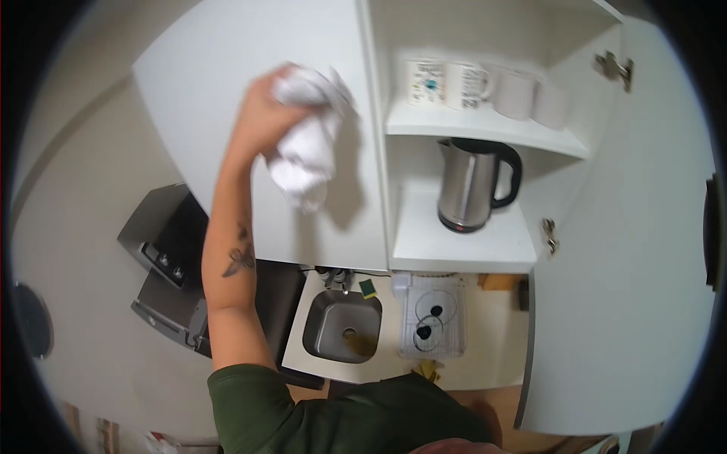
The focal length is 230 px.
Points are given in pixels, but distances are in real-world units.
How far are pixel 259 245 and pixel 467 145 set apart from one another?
616mm

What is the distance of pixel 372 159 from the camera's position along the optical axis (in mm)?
367

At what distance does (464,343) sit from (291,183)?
103.6cm

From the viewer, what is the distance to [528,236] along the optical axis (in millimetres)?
563

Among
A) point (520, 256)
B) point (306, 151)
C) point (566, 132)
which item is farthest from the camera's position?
point (520, 256)

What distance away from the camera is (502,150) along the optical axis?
0.442 m

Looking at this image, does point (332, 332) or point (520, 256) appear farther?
point (332, 332)

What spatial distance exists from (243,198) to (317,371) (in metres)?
1.004

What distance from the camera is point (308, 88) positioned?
191 millimetres

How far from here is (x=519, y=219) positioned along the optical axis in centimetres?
58.4

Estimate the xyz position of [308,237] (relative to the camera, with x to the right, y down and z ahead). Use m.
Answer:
(-0.140, 0.012, 0.567)

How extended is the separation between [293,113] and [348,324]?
1252mm

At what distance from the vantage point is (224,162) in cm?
20.1

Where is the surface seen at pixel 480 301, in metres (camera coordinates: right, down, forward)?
(0.580, 0.348, 1.039)

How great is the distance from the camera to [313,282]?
121.2cm

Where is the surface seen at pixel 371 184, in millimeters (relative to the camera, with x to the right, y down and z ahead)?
(11, -85, 402)

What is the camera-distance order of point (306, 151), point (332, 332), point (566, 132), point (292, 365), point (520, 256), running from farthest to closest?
point (332, 332), point (292, 365), point (520, 256), point (566, 132), point (306, 151)

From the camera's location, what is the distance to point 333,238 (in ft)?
1.777

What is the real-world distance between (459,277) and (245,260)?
102.9cm

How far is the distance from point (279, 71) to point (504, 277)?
1.194 m

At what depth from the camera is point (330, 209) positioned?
0.463 m

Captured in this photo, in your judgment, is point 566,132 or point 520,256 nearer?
point 566,132
